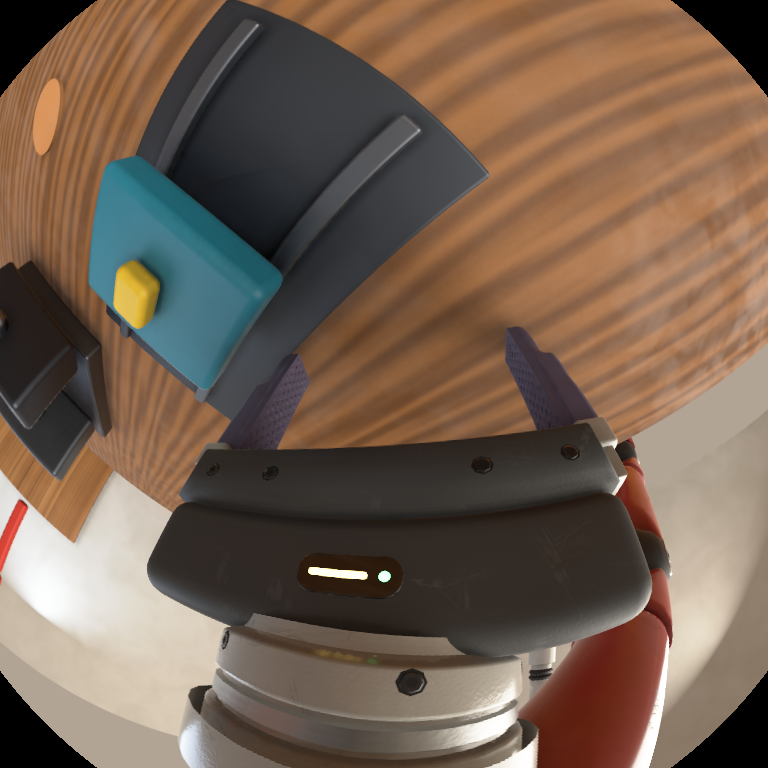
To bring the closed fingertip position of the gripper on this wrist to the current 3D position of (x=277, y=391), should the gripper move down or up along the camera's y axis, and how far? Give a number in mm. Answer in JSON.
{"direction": "down", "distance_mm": 19}

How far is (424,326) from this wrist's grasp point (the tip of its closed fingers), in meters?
0.021

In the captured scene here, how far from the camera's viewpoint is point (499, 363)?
0.163 meters

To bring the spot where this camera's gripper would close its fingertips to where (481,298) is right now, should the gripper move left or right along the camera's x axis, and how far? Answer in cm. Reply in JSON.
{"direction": "right", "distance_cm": 4.1}

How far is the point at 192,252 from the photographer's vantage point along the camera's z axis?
0.091 m

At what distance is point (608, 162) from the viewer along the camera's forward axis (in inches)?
2.96

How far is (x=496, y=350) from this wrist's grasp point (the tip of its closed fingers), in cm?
5.6

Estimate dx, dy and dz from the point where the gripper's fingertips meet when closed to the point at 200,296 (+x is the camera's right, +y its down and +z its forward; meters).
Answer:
(-0.090, -0.023, -0.046)

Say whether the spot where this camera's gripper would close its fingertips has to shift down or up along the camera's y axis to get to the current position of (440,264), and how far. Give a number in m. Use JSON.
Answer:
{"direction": "up", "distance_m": 0.043}

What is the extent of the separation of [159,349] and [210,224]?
83 millimetres

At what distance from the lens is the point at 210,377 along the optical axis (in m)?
0.141

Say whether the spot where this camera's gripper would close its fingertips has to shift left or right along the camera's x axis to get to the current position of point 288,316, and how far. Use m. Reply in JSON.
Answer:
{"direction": "left", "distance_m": 0.066}

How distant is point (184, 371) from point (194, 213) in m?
0.090

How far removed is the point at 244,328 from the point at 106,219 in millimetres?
102

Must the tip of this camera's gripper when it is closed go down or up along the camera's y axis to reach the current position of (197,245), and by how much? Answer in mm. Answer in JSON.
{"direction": "up", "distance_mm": 41}

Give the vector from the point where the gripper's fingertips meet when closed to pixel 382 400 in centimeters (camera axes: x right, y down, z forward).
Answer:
(-1.0, 2.6, 4.7)

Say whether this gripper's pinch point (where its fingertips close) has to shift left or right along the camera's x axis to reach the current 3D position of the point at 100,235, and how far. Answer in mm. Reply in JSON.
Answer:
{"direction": "left", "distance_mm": 158}

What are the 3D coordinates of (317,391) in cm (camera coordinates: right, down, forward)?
(-4.8, 0.5, 20.3)

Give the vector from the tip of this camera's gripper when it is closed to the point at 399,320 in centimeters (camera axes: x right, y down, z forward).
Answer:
(-0.1, -2.0, 0.3)

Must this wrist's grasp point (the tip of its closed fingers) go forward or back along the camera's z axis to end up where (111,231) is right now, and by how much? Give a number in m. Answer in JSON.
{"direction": "back", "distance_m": 0.069}
